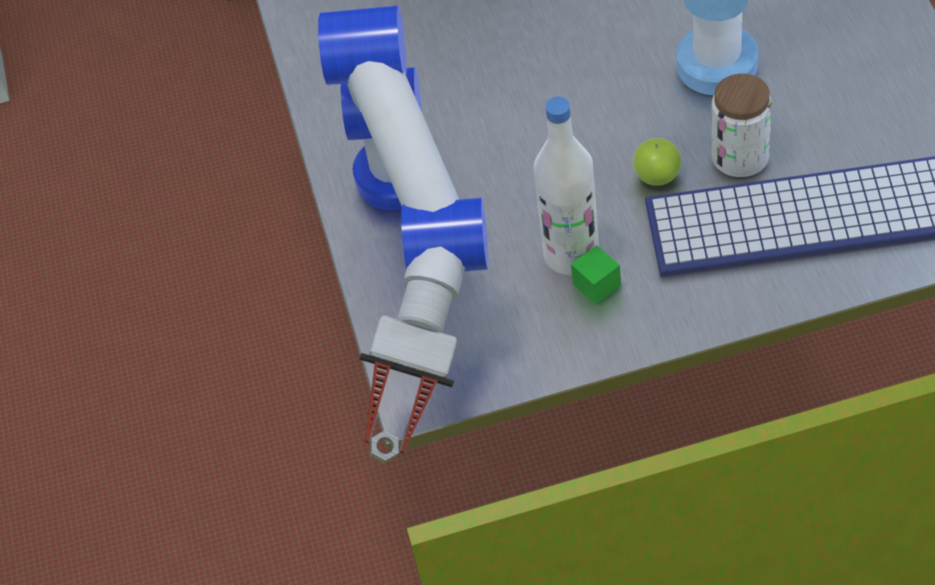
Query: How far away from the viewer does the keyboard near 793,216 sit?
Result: About 2.51 m from the camera.
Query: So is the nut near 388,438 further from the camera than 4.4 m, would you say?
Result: No
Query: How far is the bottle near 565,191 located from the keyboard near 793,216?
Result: About 0.35 m, straight-line.
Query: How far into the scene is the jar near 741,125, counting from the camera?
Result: About 2.48 m.
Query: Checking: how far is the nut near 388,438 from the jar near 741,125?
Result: About 0.66 m apart.
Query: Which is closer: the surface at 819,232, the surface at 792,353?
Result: the surface at 819,232
